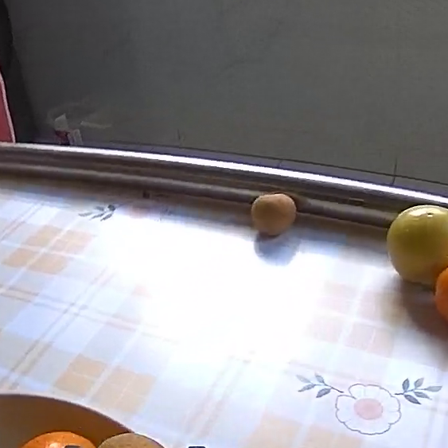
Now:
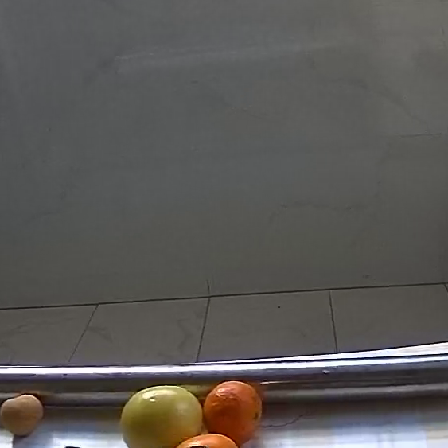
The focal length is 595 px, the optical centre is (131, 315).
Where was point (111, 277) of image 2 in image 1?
[299, 135]
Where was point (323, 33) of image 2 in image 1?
out of view
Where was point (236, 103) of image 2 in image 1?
out of view
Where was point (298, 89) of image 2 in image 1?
out of view
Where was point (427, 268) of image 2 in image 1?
out of view
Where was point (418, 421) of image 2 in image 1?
out of view
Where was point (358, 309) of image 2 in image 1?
out of view
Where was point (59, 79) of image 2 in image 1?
out of view
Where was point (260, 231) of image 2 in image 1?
out of view
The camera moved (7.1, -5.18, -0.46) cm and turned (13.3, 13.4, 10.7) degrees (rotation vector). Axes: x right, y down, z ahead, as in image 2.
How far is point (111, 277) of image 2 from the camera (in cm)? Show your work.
Match in image 1: (299, 135)
Lens distortion: too large to triangulate
Depth by eye ≈ 151.5 cm
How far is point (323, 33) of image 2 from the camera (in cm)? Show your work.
Match in image 1: out of view, so can't triangulate
Depth by eye ≈ 108.6 cm
